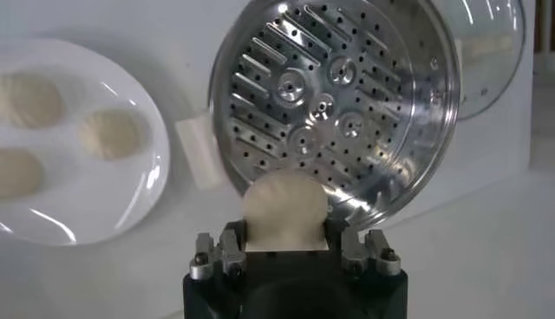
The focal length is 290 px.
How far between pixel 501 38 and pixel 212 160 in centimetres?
56.6

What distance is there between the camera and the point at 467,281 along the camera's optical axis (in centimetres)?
51.6

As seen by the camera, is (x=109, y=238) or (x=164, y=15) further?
(x=109, y=238)

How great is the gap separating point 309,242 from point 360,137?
0.225 meters

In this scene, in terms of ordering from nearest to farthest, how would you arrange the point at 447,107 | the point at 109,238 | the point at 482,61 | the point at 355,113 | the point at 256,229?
the point at 256,229
the point at 447,107
the point at 355,113
the point at 109,238
the point at 482,61

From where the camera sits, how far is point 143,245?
1.729 ft

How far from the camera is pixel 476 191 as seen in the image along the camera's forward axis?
0.693m

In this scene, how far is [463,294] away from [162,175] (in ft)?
1.833

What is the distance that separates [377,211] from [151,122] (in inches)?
14.48

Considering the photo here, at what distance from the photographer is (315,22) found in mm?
354

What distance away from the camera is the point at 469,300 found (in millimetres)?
481

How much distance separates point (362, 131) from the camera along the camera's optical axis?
40.5 cm

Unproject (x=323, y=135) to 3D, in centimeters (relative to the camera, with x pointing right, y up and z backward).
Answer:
(6.0, 4.0, -39.3)

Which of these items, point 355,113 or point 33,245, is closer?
point 355,113

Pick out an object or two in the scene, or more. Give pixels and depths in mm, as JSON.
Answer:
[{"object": "cover", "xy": [490, 43], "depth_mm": 513}]

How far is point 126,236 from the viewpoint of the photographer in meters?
0.514

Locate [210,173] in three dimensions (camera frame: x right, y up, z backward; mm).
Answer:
(-77, -10, -318)

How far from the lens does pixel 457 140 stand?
639mm
